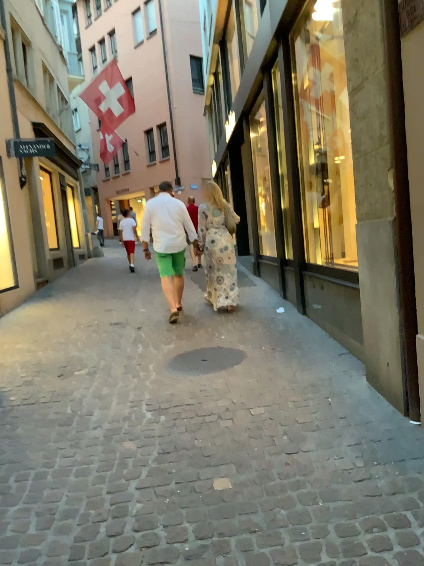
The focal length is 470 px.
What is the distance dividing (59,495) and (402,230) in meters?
2.24

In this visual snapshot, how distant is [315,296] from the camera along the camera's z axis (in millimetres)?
4992

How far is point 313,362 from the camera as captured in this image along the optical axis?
376 cm

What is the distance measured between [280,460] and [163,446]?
0.69 meters

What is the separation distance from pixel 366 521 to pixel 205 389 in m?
1.74

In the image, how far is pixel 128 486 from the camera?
2.35 metres

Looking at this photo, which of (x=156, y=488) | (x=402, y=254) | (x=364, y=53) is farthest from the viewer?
(x=364, y=53)

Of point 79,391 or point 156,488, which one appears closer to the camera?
point 156,488

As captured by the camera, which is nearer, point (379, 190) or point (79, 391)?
point (379, 190)

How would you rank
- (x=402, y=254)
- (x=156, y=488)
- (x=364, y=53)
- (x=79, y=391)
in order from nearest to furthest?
(x=156, y=488), (x=402, y=254), (x=364, y=53), (x=79, y=391)

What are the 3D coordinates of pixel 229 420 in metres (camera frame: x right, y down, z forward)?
(0.12, 0.89, 2.94)

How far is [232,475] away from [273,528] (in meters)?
0.43

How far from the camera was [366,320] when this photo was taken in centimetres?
295

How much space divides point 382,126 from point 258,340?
2445 millimetres

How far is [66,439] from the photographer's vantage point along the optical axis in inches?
114

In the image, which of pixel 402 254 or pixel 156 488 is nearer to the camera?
pixel 156 488

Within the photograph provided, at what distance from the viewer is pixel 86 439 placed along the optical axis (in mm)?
2869

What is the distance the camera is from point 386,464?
2271 mm

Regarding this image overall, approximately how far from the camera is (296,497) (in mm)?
2098

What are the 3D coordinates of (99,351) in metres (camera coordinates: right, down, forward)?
(-1.11, 0.74, 4.72)

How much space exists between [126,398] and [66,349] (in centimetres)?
163

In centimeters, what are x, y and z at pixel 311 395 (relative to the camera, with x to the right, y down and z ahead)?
(67, 79, 314)

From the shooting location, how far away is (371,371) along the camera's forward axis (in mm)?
3096
